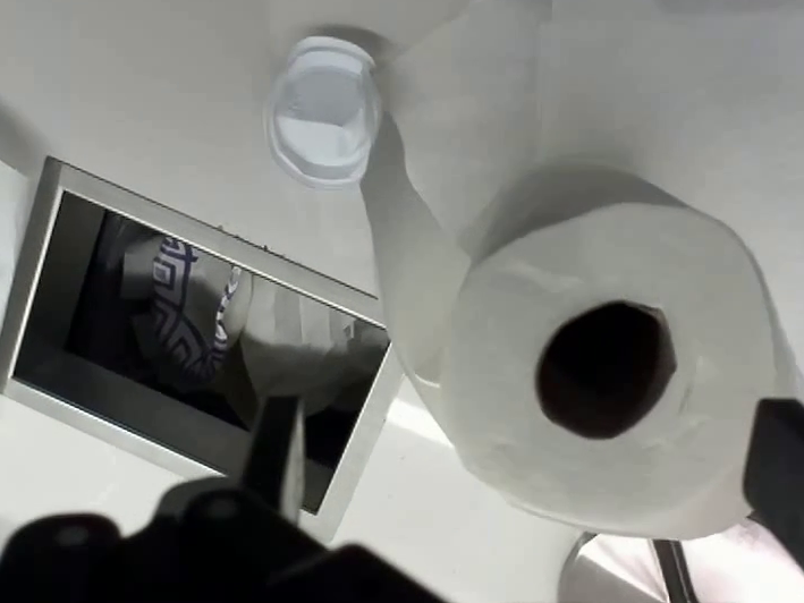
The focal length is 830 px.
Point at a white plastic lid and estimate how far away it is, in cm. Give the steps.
Position in the image: (322, 109)
Opposite edges: (302, 181), (344, 41)
Size in pixels = sqrt((344 - 302)**2 + (181 - 41)**2) = 146 px
True size ~ 9.0 cm
Depth = focal length * true size / size in pixels = 830 * 9.0 / 146 = 51.2 cm
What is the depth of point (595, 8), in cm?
49.1
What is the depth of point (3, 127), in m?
0.579
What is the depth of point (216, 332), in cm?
75.8
